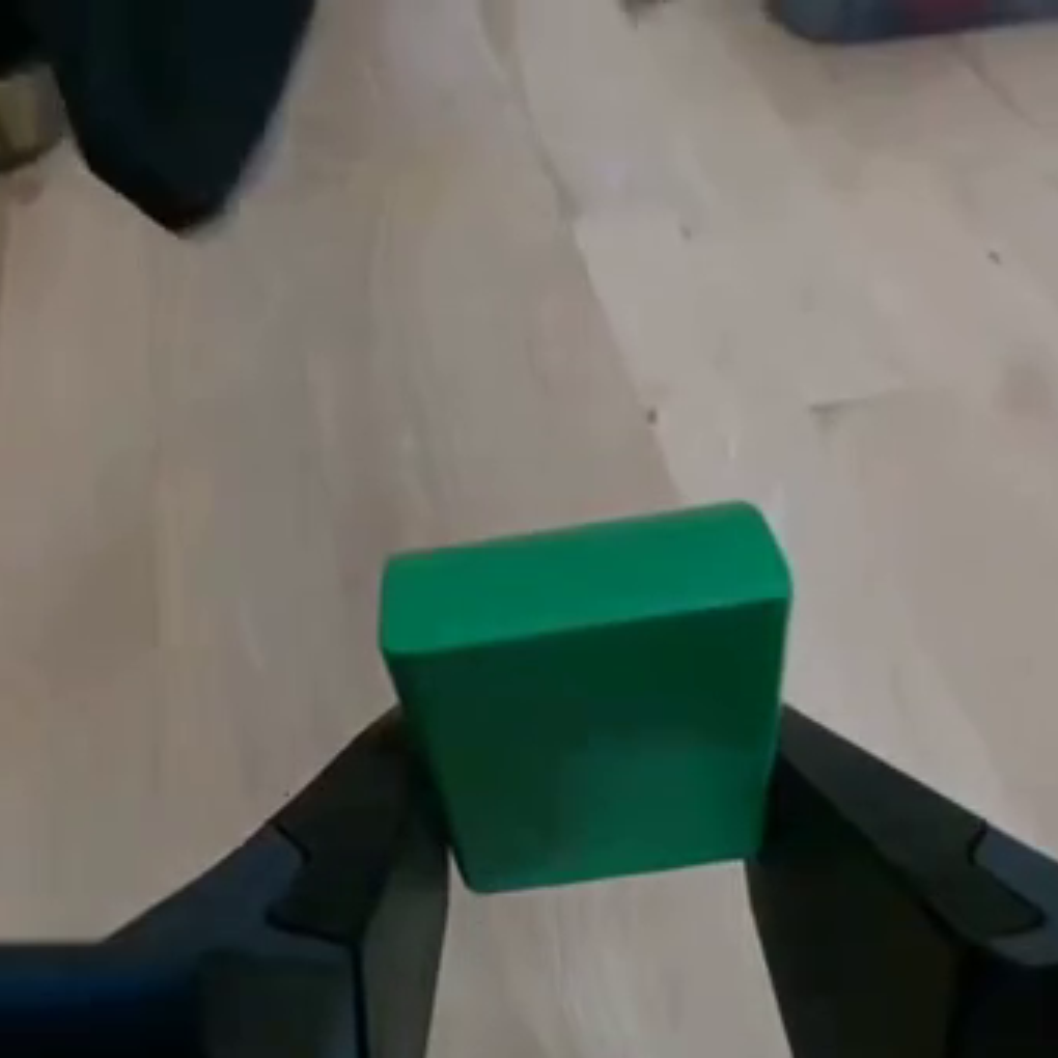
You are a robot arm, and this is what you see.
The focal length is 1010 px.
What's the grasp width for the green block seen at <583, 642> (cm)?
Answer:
3.0 centimeters
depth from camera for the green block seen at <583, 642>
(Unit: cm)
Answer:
7.6 centimeters
